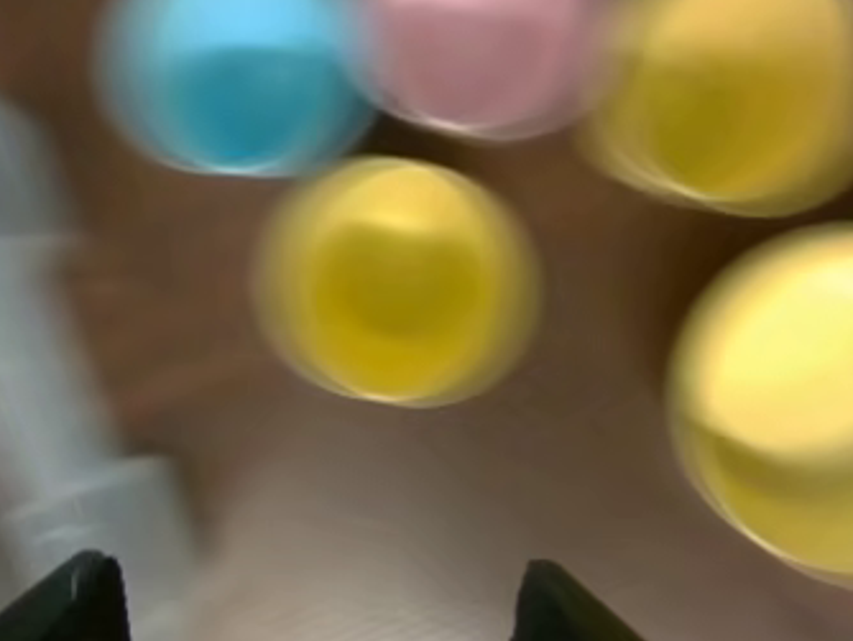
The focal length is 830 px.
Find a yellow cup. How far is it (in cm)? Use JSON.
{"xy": [399, 282], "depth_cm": 28.0}
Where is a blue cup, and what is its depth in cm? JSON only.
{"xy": [228, 42], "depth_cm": 28.7}
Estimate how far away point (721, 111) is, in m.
0.258
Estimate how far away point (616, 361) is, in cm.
33.8
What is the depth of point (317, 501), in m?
0.358
